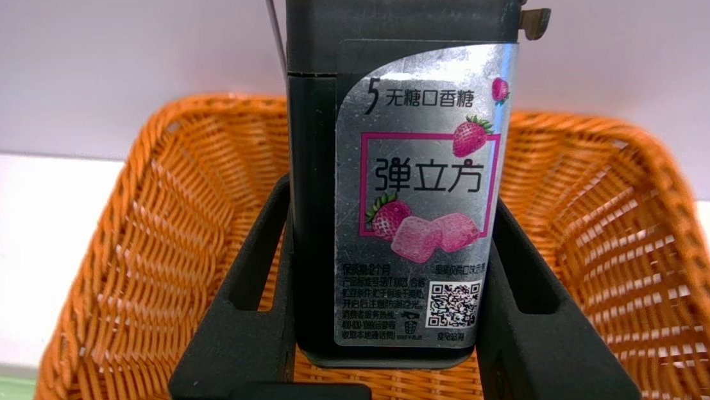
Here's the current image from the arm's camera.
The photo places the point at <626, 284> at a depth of 23.0 cm.
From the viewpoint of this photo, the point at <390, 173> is 7.5 cm away.
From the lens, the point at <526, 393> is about 6.3 cm away.
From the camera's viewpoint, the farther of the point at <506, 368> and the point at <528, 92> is the point at <528, 92>.
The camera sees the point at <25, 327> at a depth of 27.8 cm.
